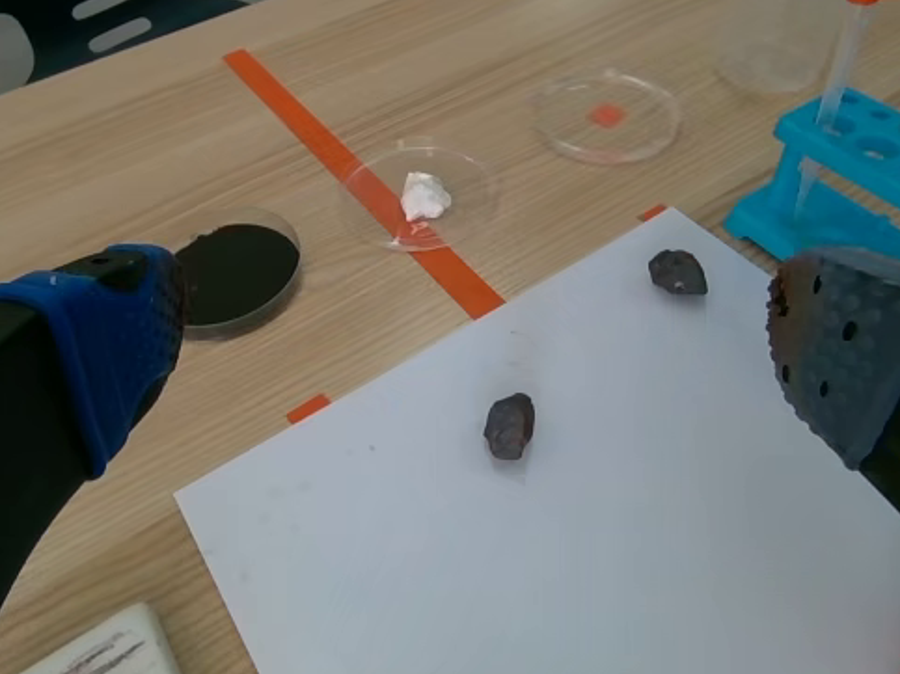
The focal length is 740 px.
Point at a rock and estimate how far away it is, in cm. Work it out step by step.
Position in the image: (511, 416)
Endpoints: (508, 397), (508, 458)
Span in pixels = 458 - 397 = 61 px
Physical span ≈ 2.6 cm
Depth = focal length · physical span / span in pixels = 740 · 2.6 / 61 = 31.5 cm
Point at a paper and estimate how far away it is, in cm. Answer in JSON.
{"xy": [677, 553], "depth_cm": 28.1}
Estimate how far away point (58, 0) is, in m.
1.080
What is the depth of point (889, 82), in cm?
48.3
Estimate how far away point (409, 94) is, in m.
0.510
